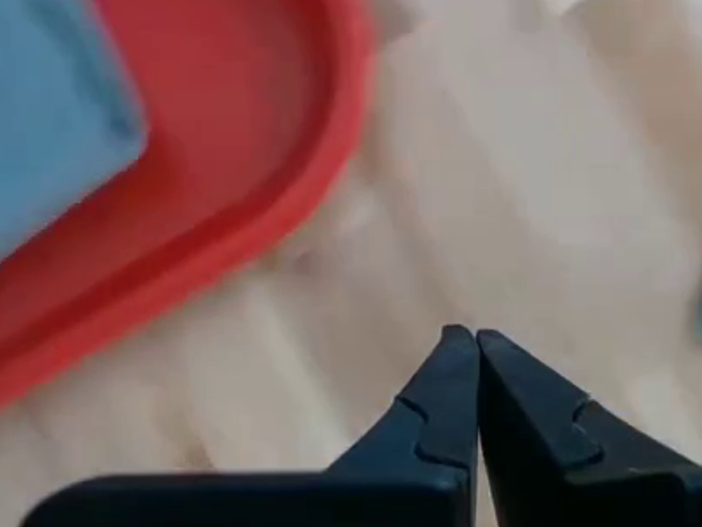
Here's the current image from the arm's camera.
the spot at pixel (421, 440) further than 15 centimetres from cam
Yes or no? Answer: No.
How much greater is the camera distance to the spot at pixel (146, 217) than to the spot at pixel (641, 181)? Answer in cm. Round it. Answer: Approx. 3 centimetres.
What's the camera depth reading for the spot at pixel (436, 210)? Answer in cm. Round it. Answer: Approx. 18 centimetres.
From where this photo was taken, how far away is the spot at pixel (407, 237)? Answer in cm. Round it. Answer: Approx. 19 centimetres.
